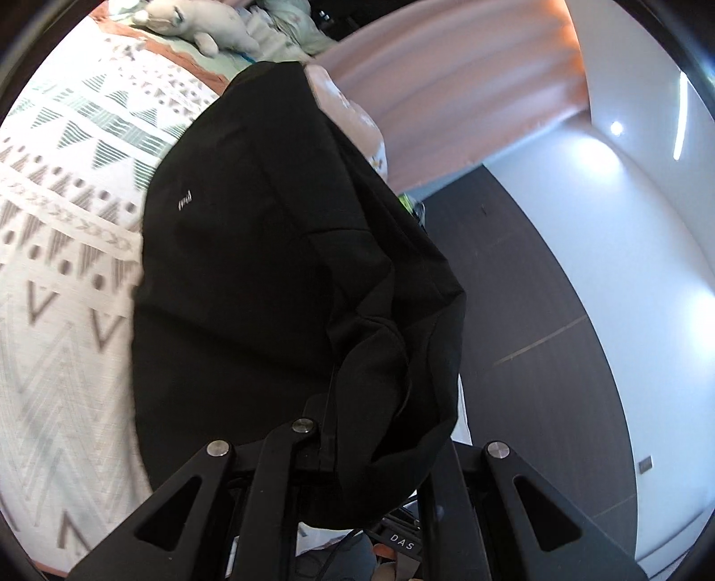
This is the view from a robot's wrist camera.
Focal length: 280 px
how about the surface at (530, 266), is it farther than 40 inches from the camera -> yes
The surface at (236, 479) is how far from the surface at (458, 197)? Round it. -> 87 inches
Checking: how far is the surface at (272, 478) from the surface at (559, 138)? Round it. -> 101 inches
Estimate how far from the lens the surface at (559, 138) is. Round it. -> 57 inches
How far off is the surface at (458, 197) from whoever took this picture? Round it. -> 75 inches
